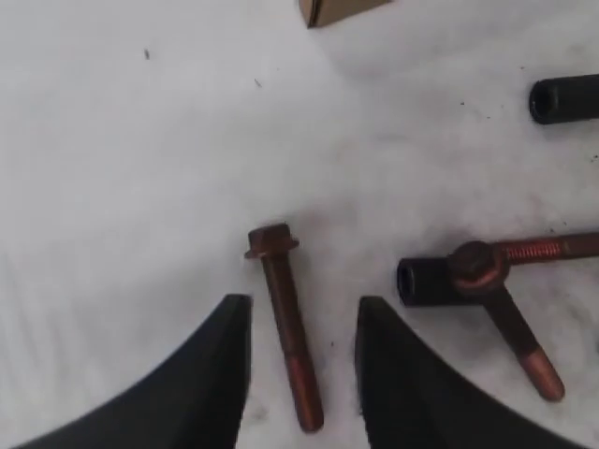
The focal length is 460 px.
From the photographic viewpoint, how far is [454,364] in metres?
0.084

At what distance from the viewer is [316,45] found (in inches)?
7.47

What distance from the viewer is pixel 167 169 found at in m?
0.180

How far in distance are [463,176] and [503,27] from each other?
2.61 inches

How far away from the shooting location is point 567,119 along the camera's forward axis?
0.615 ft

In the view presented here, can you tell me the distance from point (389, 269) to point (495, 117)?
78 mm

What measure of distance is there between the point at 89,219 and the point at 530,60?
0.190 metres

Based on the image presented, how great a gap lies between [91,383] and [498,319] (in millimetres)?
152

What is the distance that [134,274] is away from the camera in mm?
176

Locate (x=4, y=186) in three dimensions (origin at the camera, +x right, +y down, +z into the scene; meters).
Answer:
(-0.111, -0.007, 0.174)

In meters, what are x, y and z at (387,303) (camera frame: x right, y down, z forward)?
(0.021, 0.023, 0.109)

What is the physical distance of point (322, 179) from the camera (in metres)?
0.185

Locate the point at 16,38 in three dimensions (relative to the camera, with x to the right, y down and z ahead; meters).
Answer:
(-0.109, -0.064, 0.179)

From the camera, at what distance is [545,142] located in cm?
19.5

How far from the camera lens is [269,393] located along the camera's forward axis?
17.6 cm

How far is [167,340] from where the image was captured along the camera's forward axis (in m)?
0.175

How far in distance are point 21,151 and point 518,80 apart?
200mm

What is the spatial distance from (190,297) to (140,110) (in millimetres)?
75
